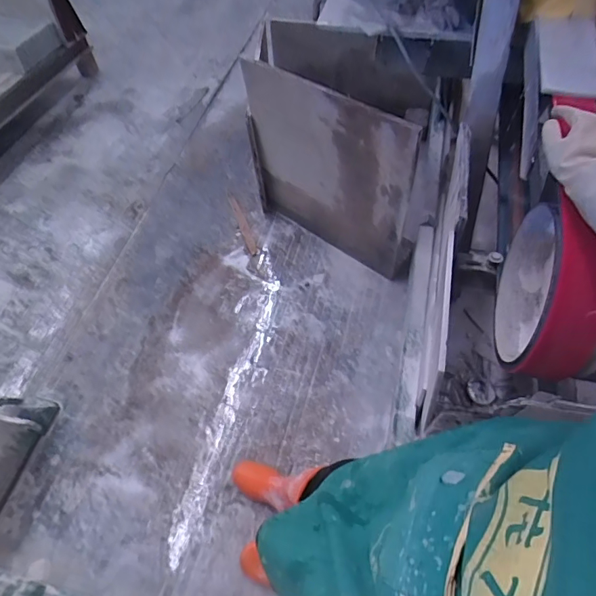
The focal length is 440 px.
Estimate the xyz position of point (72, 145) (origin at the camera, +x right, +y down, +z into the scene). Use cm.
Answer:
(-92.2, -62.3, 178.9)

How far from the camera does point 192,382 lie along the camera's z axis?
1306 mm

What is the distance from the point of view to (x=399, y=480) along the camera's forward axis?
0.541 meters

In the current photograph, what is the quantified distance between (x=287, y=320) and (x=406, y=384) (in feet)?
1.533

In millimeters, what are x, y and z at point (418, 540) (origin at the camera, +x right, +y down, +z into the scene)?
(112, 224, 403)

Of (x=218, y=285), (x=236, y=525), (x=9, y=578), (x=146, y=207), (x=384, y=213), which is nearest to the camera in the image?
(x=9, y=578)

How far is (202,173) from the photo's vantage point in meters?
1.731

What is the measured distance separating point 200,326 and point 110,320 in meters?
0.293

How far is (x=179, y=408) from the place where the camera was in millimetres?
1258

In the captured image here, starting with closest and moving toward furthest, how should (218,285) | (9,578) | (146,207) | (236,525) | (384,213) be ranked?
(9,578) → (236,525) → (384,213) → (218,285) → (146,207)

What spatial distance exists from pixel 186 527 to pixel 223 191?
114.0 centimetres

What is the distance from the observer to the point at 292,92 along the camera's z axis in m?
1.027

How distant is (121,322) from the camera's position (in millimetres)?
1405

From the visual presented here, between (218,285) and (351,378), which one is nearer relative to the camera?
(351,378)

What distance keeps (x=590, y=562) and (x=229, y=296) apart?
4.184 ft

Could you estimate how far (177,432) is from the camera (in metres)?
1.220

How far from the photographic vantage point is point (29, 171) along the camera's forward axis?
174.4cm

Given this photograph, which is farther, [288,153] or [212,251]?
[212,251]

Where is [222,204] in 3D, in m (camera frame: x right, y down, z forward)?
(-0.285, -0.353, 1.647)

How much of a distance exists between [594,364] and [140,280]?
130.4 centimetres

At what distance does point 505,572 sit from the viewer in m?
0.293

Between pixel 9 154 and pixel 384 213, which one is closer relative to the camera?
pixel 384 213

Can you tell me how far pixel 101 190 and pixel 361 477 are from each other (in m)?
1.492
